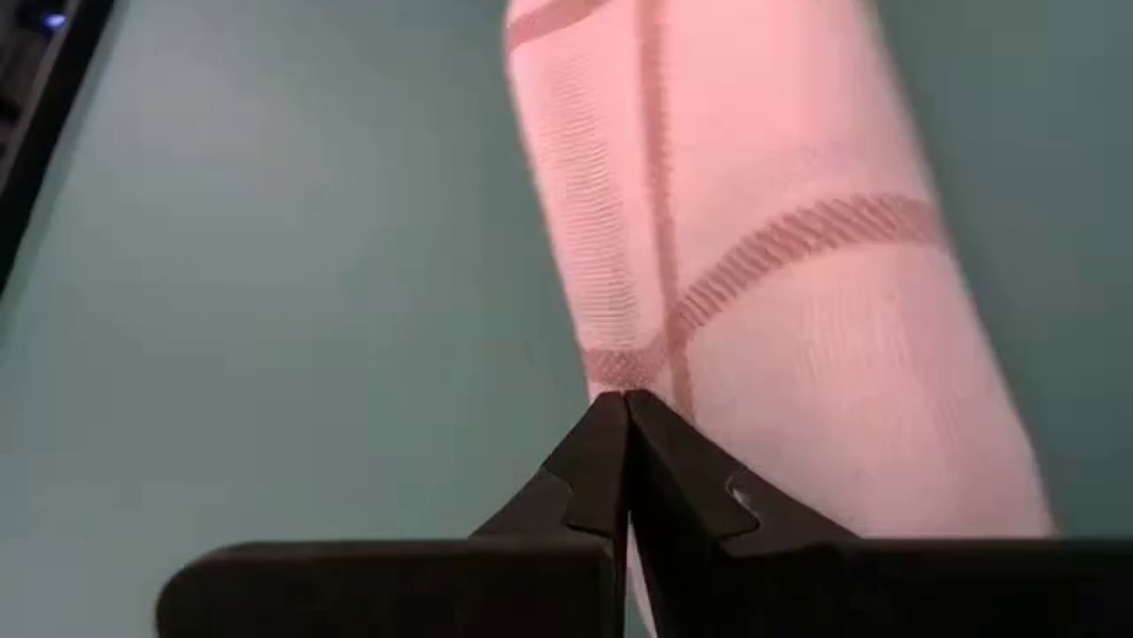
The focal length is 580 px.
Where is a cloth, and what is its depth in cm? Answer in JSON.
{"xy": [769, 300], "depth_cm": 10.9}
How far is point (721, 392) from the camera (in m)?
0.11
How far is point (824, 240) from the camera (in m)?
0.11
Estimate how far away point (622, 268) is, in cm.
12.0
